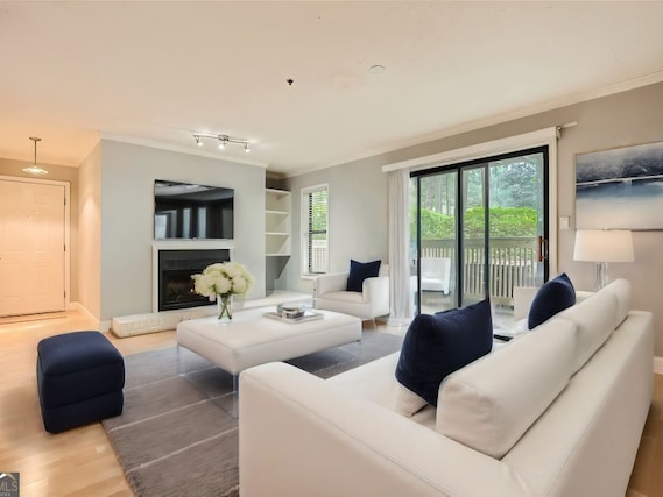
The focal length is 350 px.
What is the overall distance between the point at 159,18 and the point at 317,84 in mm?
1300

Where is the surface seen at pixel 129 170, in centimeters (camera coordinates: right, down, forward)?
(-256, -99, 434)

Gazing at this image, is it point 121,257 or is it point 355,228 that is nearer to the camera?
point 121,257

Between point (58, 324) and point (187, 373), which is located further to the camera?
point (58, 324)

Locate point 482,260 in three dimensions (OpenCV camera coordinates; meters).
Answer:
(1.74, 0.13, 4.11)

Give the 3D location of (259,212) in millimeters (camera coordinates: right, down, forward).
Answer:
(-1194, -594, 5711)

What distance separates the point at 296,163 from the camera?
19.4 feet

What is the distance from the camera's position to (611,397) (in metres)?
1.10

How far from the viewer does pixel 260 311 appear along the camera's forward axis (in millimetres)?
3350

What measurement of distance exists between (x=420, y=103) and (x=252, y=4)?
1.97 metres

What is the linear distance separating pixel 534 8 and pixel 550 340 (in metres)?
2.04

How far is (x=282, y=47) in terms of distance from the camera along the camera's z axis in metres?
2.42

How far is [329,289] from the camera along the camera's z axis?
4.72 meters

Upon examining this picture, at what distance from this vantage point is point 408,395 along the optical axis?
1243 mm

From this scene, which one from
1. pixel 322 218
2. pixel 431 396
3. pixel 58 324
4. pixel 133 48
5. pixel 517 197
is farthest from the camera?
pixel 322 218

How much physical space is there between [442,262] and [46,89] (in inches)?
176

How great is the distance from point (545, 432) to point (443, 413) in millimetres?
243

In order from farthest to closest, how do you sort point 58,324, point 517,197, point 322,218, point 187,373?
point 322,218, point 58,324, point 517,197, point 187,373

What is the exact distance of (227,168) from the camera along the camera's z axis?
5.33 m

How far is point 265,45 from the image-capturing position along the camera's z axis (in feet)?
7.88

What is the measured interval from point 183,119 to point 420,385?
372cm

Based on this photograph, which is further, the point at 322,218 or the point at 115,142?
the point at 322,218

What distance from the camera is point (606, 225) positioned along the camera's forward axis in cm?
320
